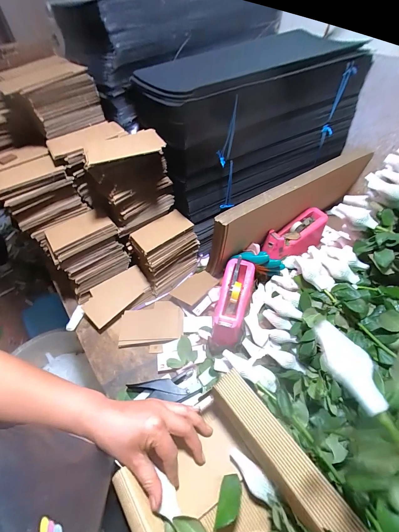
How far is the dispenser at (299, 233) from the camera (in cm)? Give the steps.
Edge pixels: (262, 251), (327, 214)
True size: about 20.7 cm
Size in the image = sqrt((327 - 262)^2 + (251 - 214)^2) = 75 px
Focal length: about 250 px
Distance from the camera = focal length * true size / size in the image = 250 * 20.7 / 75 = 69.0 cm
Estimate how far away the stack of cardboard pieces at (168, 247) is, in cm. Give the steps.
Edge pixels: (138, 267), (196, 236)
True size: about 17.6 cm
Size in the image = sqrt((196 - 138)^2 + (267 - 236)^2) = 66 px
Distance from the camera = focal length * true size / size in the image = 250 * 17.6 / 66 = 66.7 cm
